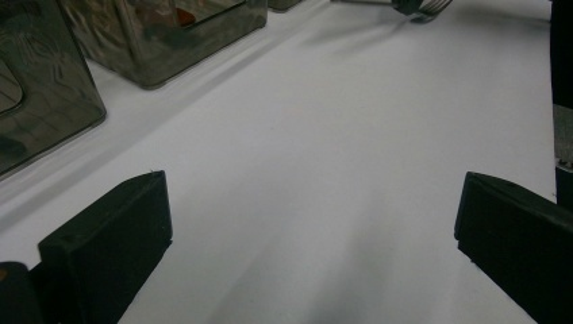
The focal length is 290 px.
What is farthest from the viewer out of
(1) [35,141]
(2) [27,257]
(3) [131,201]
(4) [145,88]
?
(4) [145,88]

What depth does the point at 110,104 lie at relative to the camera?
7.85 inches

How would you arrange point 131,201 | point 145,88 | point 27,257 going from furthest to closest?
point 145,88
point 27,257
point 131,201

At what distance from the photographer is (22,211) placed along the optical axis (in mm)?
143

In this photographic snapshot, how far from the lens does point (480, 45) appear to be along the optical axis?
31.2 centimetres

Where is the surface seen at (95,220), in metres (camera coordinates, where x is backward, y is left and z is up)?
(-0.062, 0.041, -0.012)

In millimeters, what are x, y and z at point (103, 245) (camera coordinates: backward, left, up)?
(-60, 38, -17)

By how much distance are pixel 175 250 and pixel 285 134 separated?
99mm

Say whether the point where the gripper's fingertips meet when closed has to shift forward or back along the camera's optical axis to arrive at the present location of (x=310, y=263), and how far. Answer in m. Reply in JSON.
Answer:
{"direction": "forward", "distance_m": 0.025}

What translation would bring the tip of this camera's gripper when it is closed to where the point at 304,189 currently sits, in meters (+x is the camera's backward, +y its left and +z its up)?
(-0.054, -0.001, -0.008)

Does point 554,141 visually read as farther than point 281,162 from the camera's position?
Yes

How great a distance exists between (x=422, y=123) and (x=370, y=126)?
0.133ft

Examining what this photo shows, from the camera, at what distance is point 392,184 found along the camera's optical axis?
0.175 meters

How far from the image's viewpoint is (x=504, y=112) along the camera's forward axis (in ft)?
0.767

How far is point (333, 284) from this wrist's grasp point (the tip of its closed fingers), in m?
0.054

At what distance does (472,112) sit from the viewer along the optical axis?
230 mm

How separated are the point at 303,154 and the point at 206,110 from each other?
0.077m

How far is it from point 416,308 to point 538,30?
39.8 cm

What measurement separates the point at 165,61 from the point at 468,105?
0.236 meters

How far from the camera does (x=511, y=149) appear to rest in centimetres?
20.5

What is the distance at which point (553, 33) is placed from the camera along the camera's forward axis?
0.334m

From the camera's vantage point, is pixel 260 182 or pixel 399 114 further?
pixel 399 114

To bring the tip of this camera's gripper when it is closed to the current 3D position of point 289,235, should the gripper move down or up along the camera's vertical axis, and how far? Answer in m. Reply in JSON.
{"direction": "down", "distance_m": 0.029}

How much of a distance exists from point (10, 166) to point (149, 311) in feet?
0.375

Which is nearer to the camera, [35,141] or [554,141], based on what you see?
[35,141]

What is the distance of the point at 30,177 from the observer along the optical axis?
0.512ft

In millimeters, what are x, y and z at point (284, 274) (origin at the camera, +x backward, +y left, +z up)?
(-134, 1, -52)
